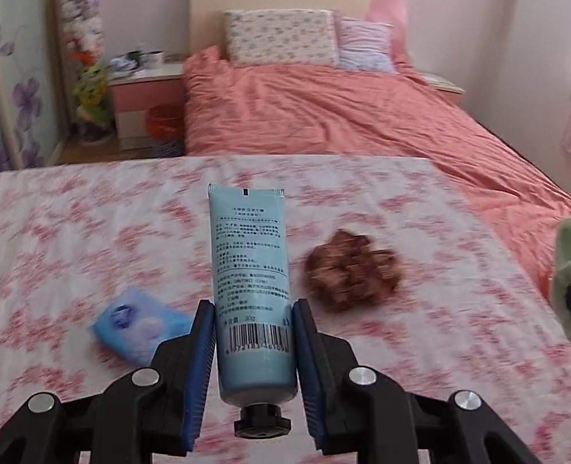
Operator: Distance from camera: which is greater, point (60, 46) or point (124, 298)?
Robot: Point (60, 46)
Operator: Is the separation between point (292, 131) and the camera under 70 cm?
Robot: No
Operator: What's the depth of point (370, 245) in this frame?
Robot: 33.1 cm
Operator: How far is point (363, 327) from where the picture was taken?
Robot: 28.5 cm
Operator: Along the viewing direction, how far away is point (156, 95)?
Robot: 175.9 cm
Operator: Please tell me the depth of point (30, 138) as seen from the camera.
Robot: 144.5 cm
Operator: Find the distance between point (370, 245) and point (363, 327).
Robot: 8.3 cm
